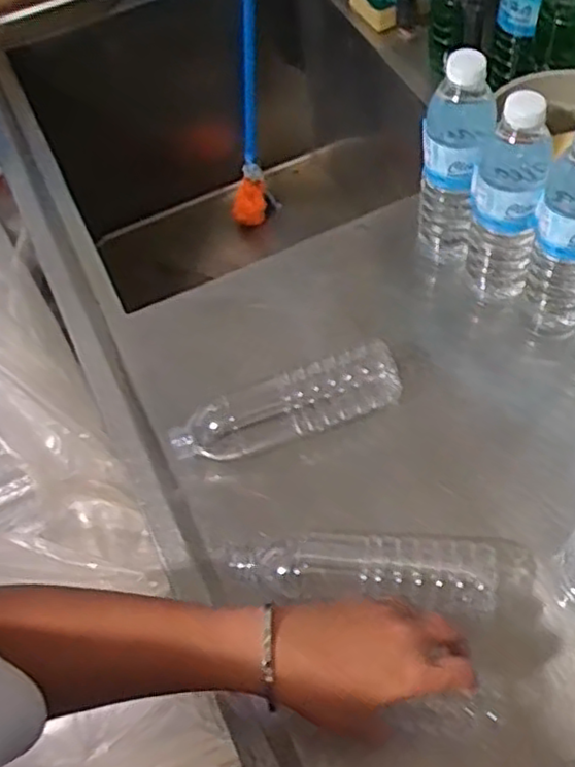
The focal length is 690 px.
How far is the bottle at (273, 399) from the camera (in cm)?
63.1
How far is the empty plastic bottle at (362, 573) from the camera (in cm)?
55.3
